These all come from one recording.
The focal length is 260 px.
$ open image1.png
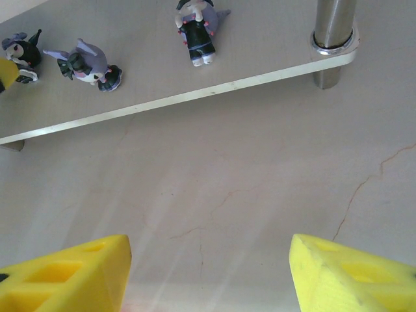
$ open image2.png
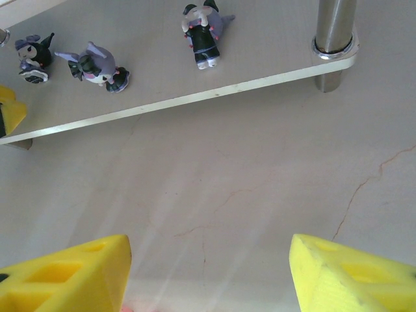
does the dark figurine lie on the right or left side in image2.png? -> left
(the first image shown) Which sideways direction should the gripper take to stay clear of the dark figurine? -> right
